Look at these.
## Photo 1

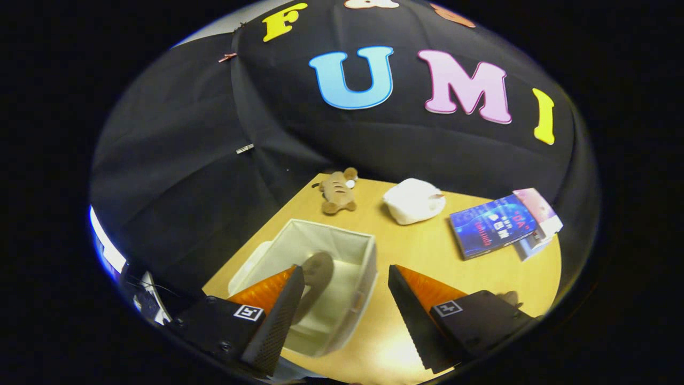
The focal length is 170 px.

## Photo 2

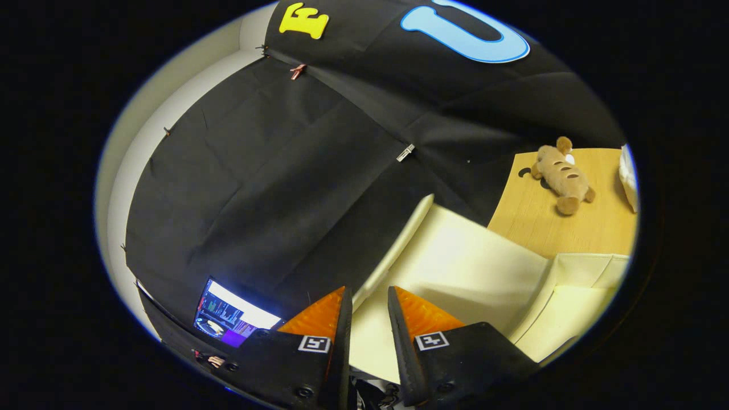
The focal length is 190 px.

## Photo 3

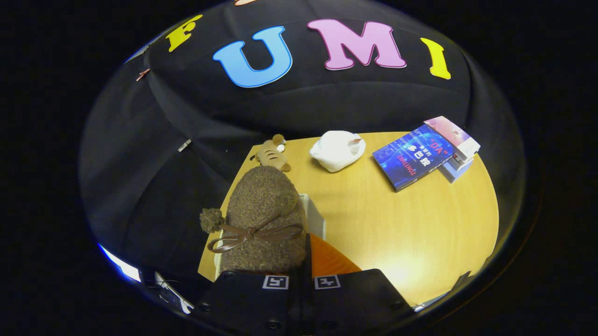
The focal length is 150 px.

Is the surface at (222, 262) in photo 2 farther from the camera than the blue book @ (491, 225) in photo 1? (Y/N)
Y
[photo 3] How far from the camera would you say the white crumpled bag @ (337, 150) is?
approx. 462 millimeters
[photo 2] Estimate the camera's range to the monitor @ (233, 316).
approx. 517 millimeters
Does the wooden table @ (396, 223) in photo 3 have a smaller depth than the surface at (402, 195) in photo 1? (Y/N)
Y
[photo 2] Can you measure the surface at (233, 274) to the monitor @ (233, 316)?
approx. 225 millimeters
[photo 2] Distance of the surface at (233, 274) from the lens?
approx. 613 millimeters
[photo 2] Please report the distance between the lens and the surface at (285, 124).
approx. 702 millimeters
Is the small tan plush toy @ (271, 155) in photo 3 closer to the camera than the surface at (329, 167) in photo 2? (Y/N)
Y
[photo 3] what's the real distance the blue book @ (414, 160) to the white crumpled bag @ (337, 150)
approx. 255 millimeters
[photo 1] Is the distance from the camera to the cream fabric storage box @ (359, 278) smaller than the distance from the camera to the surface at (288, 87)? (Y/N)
Y
